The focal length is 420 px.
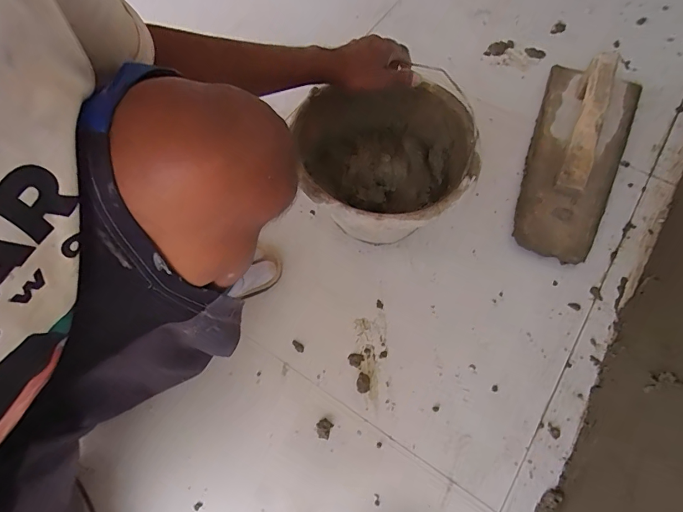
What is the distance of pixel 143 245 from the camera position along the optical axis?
0.25 m

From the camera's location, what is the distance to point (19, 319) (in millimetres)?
224

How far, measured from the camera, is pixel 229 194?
250 millimetres

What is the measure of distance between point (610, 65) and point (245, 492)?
86.8 centimetres

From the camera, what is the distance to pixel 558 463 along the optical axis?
0.53m

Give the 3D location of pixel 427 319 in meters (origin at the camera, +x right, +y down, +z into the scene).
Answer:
(0.126, 0.093, 0.617)

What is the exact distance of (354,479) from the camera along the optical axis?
1.750 ft

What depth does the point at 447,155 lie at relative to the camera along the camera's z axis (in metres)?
0.62

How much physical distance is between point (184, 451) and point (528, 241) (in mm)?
573

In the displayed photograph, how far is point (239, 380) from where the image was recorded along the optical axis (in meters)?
0.59

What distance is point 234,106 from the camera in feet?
0.83

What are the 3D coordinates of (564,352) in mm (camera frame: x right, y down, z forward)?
(315, 137, 594)

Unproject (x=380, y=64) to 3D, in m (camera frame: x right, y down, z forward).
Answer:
(0.054, -0.263, 0.577)

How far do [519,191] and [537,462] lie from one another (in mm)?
411

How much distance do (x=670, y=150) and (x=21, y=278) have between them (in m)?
0.91

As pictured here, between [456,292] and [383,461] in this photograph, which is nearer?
[383,461]

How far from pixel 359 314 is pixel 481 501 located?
11.07 inches

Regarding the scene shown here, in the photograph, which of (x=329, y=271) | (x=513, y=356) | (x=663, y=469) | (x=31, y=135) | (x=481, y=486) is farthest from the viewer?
(x=329, y=271)

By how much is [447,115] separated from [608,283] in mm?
350

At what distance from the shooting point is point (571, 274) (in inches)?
25.14

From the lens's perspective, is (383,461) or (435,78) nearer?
(383,461)

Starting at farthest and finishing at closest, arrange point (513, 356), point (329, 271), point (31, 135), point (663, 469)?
1. point (329, 271)
2. point (513, 356)
3. point (663, 469)
4. point (31, 135)
